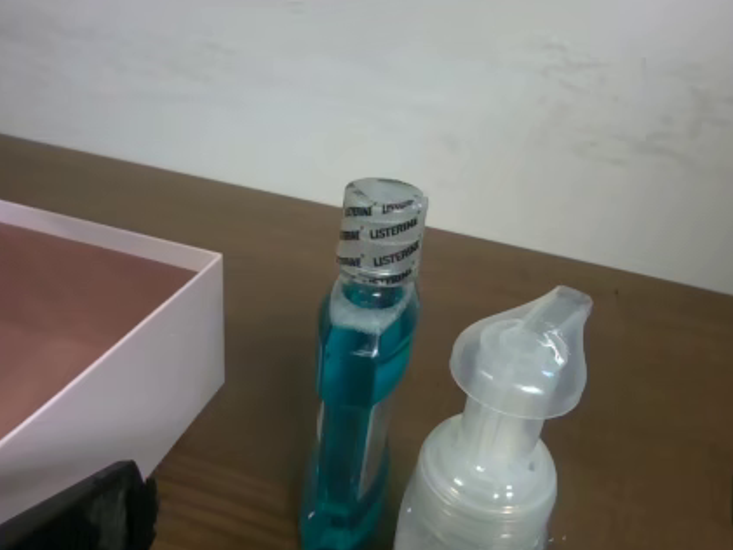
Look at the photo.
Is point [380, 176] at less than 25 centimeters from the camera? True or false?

False

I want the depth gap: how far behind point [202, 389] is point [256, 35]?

24.0 centimeters

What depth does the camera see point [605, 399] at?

39.4 centimeters

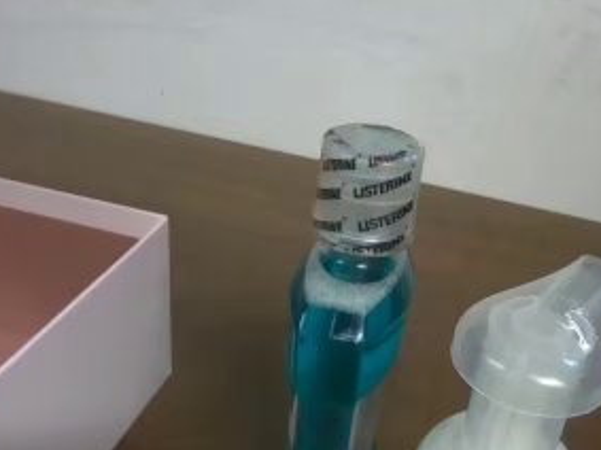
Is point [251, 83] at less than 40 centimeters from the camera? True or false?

False

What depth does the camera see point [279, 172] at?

61.1 centimeters

